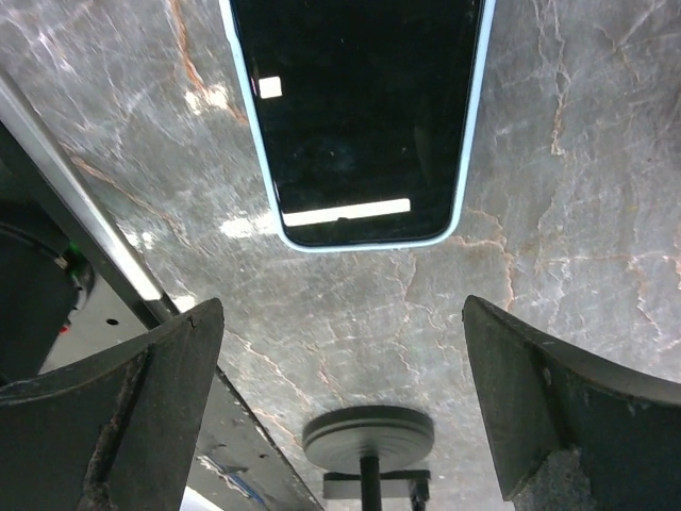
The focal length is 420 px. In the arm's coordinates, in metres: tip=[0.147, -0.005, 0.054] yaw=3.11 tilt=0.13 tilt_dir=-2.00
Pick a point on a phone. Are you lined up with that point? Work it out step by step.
Phone: at (360, 91)
Going straight down, the gripper lands at: (338, 239)
Error right in the image ≈ 0.008 m
Error up in the image ≈ 0.063 m
Image right, in the arm's axes = (cos(yaw), sin(yaw)) = (cos(3.11), sin(3.11)) = (-1.000, 0.032)
Image up, in the arm's axes = (-sin(yaw), cos(yaw)) = (-0.032, -1.000)
Move = error right × image right + error up × image up = 0.008 × (-1.000, 0.032) + 0.063 × (-0.032, -1.000) = (-0.010, -0.063) m
Target = tip + move = (0.147, -0.005) + (-0.010, -0.063) = (0.137, -0.068) m
Length of the move = √((-0.010)² + (-0.063)²) = 0.064 m
Lined up (within 0.02 m)? 0.064 ≥ 0.02, so no
